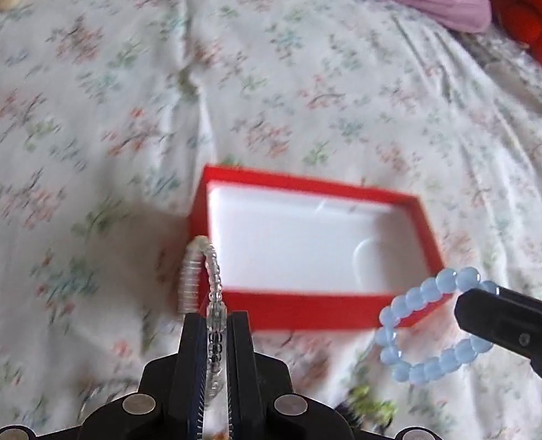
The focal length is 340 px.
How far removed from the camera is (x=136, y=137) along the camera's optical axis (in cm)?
31.8

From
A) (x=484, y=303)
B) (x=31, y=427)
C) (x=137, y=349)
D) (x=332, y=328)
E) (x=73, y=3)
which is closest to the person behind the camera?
(x=484, y=303)

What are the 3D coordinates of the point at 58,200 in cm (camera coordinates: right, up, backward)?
(-15.4, 1.4, -26.5)

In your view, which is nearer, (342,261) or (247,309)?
(247,309)

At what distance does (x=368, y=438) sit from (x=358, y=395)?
0.218m

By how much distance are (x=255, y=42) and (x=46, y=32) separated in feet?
0.746

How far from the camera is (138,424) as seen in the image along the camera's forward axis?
0.068 m

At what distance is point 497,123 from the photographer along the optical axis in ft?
1.720

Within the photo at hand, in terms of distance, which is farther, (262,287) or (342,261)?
(342,261)

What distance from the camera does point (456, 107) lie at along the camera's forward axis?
0.511 meters

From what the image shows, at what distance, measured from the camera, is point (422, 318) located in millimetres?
308

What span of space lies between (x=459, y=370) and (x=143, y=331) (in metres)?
0.259

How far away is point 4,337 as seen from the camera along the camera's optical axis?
0.669ft

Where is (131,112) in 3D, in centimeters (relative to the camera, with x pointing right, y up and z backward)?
(-12.0, 9.4, -32.9)

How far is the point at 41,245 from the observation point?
0.797 feet

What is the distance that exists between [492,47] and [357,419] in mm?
774

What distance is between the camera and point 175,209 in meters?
0.305

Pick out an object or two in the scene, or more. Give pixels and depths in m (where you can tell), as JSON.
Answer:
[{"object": "clear bead bracelet", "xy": [208, 276]}, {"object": "red box", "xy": [310, 311], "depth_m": 0.255}]
